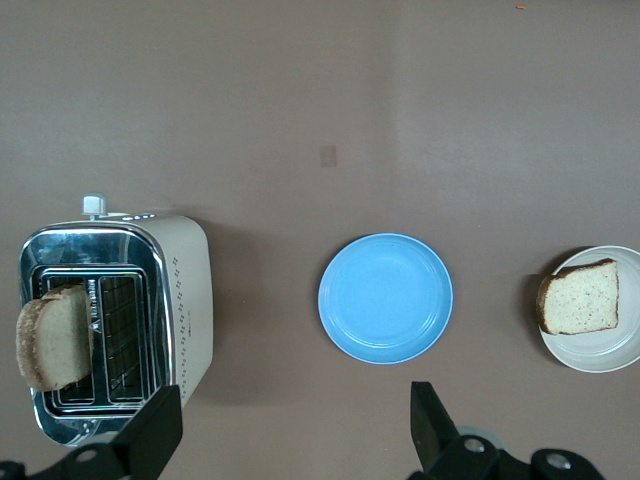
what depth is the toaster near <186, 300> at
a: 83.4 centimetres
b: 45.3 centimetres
b: 45.3 centimetres
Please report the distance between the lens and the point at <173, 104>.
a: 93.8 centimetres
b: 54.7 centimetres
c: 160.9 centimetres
b: 54.7 centimetres
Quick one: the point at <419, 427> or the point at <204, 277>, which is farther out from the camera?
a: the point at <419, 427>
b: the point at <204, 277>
b: the point at <204, 277>
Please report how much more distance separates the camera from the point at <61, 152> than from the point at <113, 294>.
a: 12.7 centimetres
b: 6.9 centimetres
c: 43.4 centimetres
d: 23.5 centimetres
a: 12.7 centimetres
